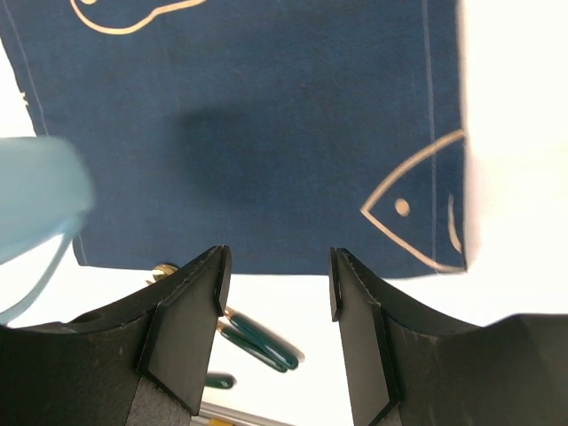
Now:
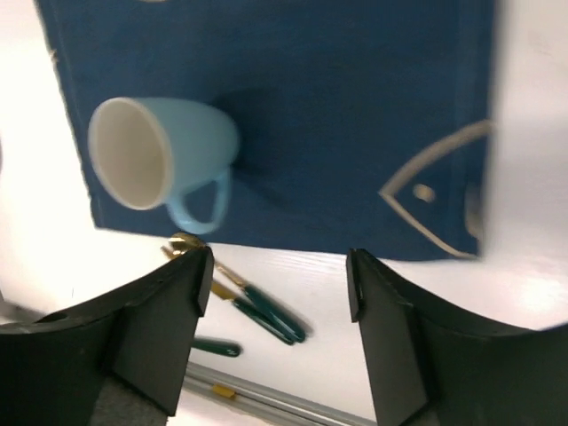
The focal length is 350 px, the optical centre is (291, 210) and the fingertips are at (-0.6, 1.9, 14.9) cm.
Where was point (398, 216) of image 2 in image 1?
[379, 233]
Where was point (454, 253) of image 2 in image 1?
[436, 267]
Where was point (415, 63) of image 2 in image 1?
[382, 79]
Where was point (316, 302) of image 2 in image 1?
[304, 327]
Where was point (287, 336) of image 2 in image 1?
[278, 364]
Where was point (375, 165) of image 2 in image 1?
[353, 183]
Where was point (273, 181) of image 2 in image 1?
[253, 206]
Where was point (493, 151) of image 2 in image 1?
[468, 161]
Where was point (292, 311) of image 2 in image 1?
[281, 338]
